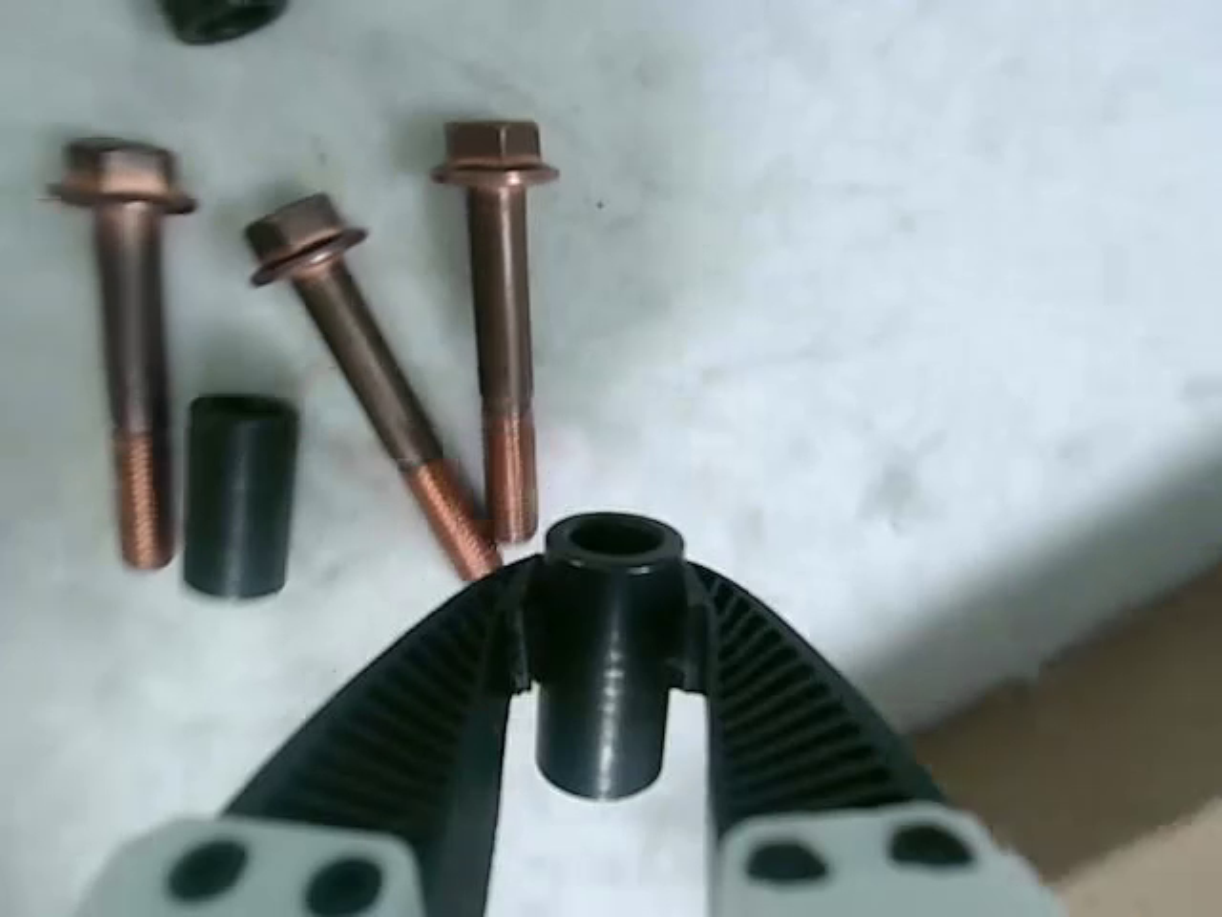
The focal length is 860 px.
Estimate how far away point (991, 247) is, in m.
0.156
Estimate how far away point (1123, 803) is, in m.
0.140
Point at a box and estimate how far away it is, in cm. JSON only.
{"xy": [1098, 767], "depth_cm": 14.8}
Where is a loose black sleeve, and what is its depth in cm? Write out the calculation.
Position in the image: (239, 493)
Edge pixels: (236, 599), (245, 396)
Apparent span = √((245 − 236)² + (599 − 396)²) = 203 px
Actual span ≈ 3.4 cm
Depth = focal length × actual span ÷ apparent span = 860 × 3.4 ÷ 203 = 14.4 cm
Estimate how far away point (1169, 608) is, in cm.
16.7
